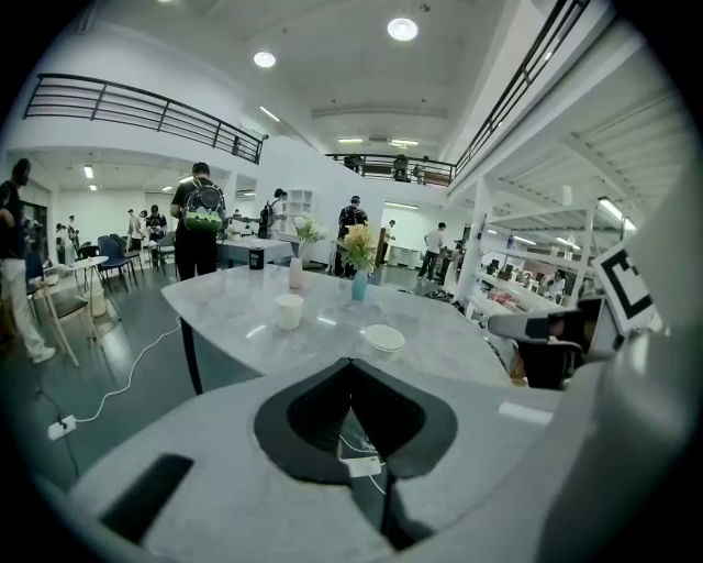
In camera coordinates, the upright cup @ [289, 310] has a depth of thirty-eight centimetres.
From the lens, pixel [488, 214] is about two hundred twenty-two centimetres away.
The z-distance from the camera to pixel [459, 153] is three hundred eighty-three centimetres.
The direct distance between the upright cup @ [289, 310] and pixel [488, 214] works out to three hundred twenty-six centimetres.
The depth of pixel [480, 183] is two hundred twenty-six centimetres.
